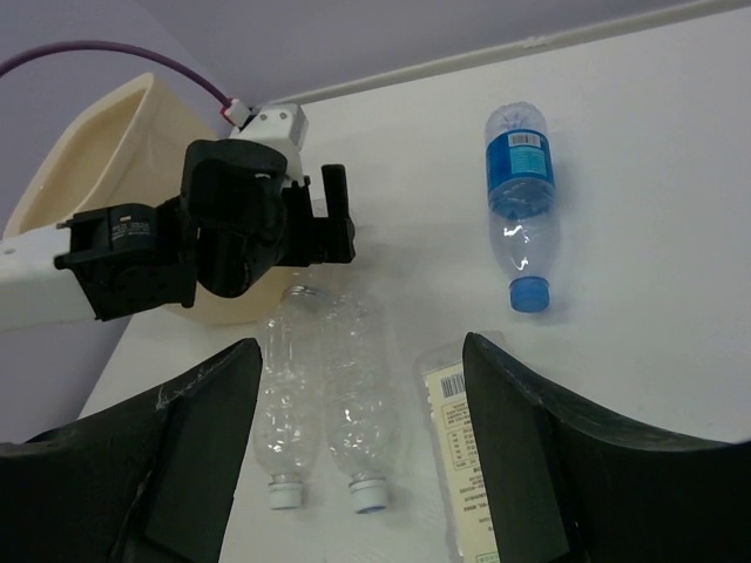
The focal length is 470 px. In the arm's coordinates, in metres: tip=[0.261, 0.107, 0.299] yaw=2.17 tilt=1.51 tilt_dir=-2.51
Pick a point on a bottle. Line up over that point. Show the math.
Bottle: at (518, 155)
Going straight down, the gripper lands at: (564, 498)
Offset right in the picture ≈ 0.041 m, after correcting for the viewing angle (in raw pixels, the point is left of the landing spot)
Offset up in the picture ≈ 0.281 m
Picture right, in the arm's axes = (cos(yaw), sin(yaw)) = (cos(2.17), sin(2.17)) = (-0.564, 0.826)
Picture up, in the arm's axes = (-sin(yaw), cos(yaw)) = (-0.826, -0.564)
Move = offset right · picture right + offset up · picture up = 0.041 · (-0.564, 0.826) + 0.281 · (-0.826, -0.564) = (-0.255, -0.125) m
Target = tip + move = (0.261, 0.107) + (-0.255, -0.125) = (0.006, -0.018) m
Length of the move = √((-0.255)² + (-0.125)²) = 0.284 m
Lined up before moving (within 0.02 m)? 0.284 ≥ 0.02, so no
